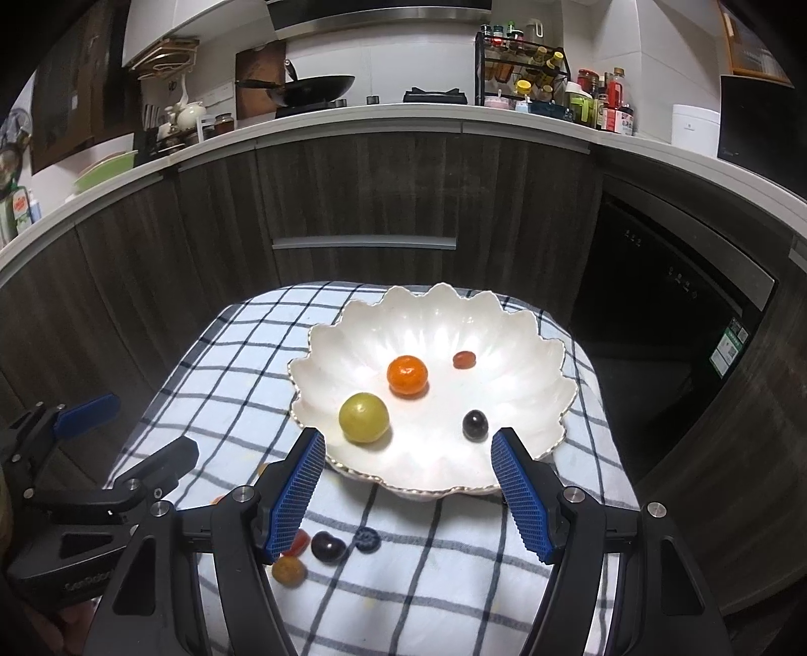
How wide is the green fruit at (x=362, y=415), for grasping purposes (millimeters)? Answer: The width of the green fruit at (x=362, y=415) is 46 mm.
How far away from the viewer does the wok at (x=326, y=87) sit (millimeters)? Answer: Measured from the camera, the wok at (x=326, y=87) is 754 mm away.
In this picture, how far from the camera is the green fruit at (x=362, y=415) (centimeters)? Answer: Looking through the camera, the green fruit at (x=362, y=415) is about 27.3 cm away.
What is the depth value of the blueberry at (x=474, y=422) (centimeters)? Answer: The blueberry at (x=474, y=422) sits 28.7 cm from the camera.
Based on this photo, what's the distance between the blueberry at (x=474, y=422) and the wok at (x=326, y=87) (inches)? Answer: The wok at (x=326, y=87) lies at a distance from the blueberry at (x=474, y=422) of about 44.1 in.
